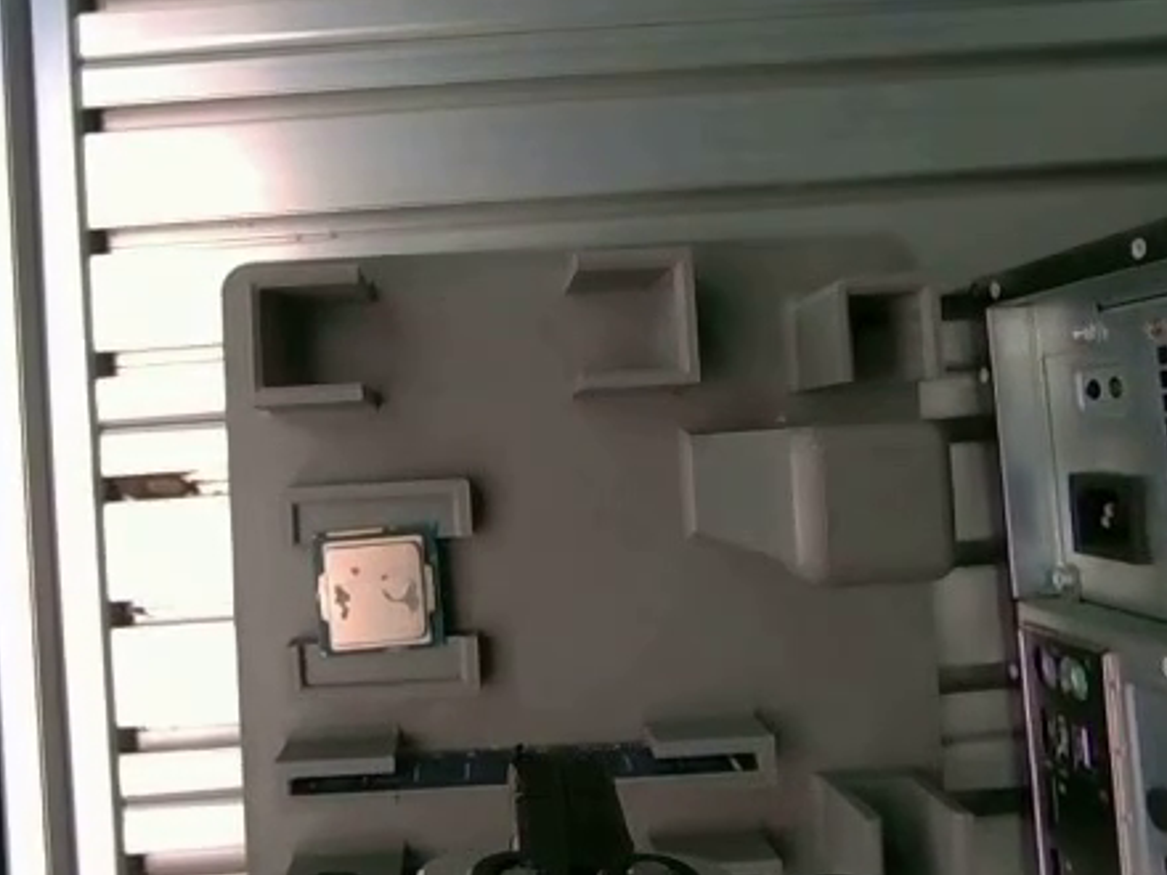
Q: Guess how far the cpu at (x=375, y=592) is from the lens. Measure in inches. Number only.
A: 12.3
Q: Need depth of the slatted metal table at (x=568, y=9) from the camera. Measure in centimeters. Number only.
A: 34.2
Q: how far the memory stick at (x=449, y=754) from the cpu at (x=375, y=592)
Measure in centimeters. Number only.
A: 5.7
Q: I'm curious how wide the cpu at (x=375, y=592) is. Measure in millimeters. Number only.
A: 36
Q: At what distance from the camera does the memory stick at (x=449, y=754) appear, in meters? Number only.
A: 0.323
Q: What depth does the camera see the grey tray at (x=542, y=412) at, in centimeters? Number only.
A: 32.9
